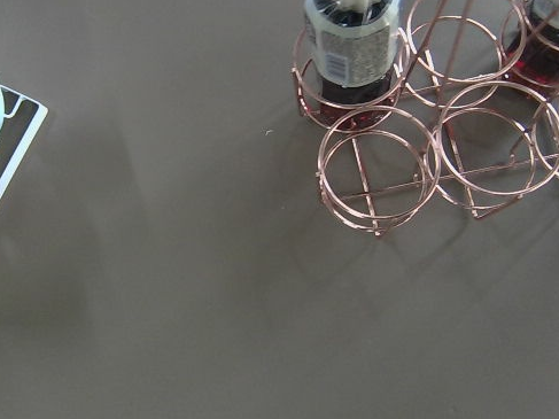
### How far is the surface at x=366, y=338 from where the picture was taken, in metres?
roughly 0.482 m

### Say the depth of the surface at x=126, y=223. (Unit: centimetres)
roughly 51.9 cm

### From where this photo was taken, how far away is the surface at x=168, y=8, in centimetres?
roughly 55.6 cm

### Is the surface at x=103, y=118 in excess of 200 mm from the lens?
yes

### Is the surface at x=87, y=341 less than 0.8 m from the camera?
yes

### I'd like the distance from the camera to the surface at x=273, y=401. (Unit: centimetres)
roughly 48.0 cm

